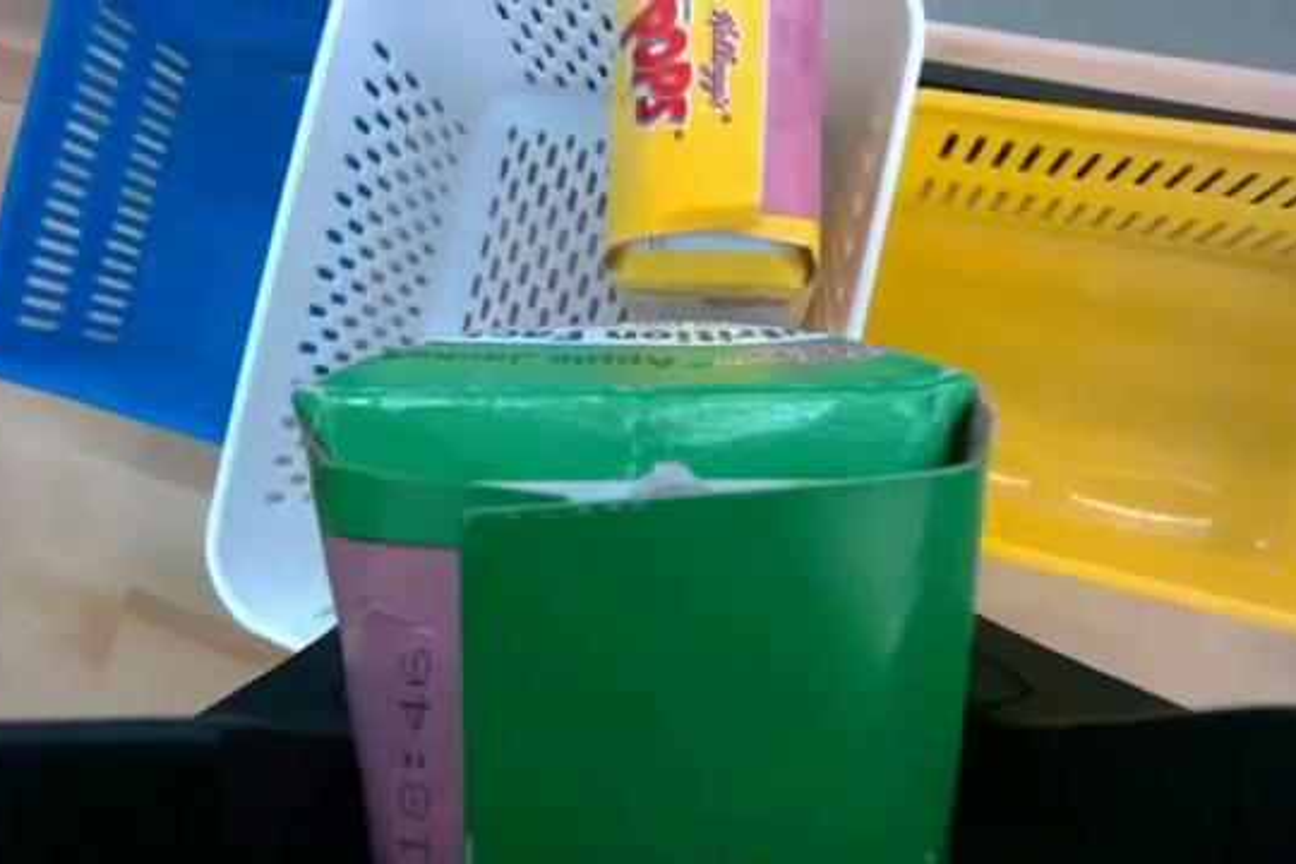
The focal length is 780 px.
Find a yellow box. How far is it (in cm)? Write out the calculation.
Pixel: (718, 68)
Edges: (612, 157), (818, 162)
Apparent size = sqrt((818 - 612)**2 + (162 - 157)**2) = 206 px
True size ~ 3.7 cm
Distance from the camera = focal length * true size / apparent size = 780 * 3.7 / 206 = 14.0 cm
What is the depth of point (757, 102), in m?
0.132
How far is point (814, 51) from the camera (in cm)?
13.7
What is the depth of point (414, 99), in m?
0.236
